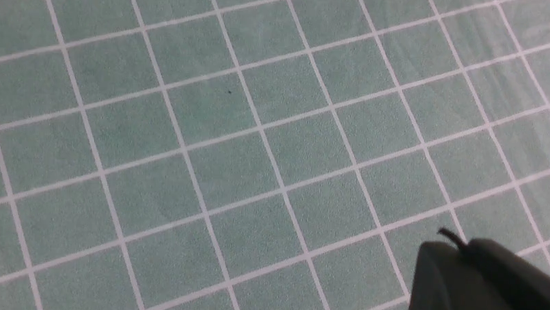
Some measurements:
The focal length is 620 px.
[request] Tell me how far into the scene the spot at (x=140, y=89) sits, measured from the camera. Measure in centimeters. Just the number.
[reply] 35.8
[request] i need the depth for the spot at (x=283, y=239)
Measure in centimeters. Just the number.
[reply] 35.6
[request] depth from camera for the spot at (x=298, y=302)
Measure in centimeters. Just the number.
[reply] 34.8
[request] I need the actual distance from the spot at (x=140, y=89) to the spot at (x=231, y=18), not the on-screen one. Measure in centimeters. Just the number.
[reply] 7.7
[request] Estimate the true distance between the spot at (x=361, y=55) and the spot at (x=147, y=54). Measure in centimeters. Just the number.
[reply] 14.0
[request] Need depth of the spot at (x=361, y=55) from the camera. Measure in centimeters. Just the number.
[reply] 40.7
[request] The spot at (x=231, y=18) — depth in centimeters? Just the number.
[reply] 38.8
